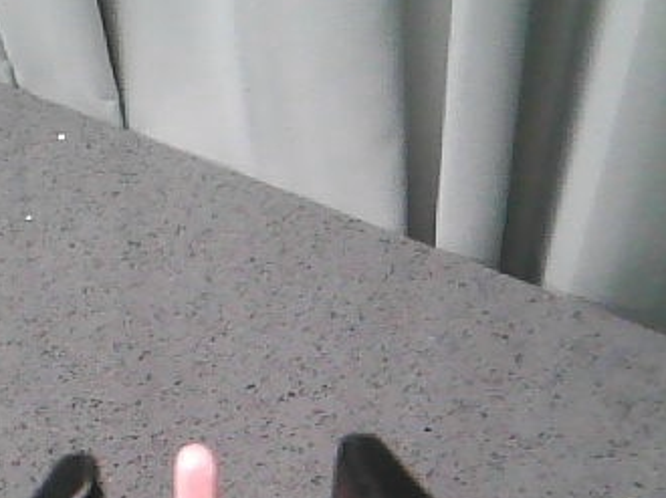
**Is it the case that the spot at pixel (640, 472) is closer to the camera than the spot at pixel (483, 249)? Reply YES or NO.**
YES.

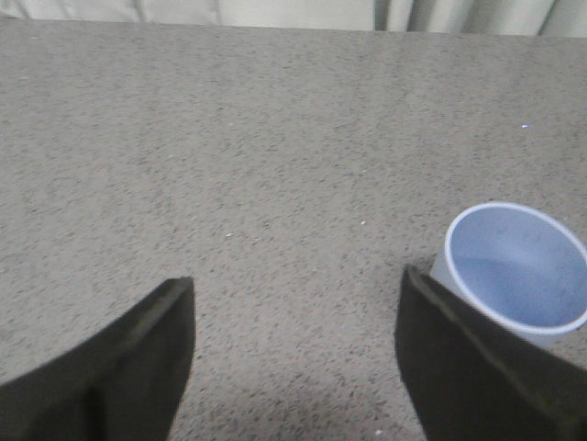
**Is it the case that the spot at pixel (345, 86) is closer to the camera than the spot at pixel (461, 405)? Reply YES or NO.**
NO.

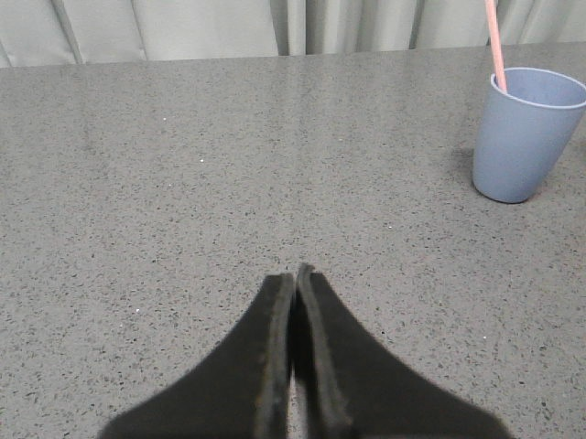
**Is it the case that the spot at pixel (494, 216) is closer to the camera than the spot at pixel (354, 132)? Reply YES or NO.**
YES.

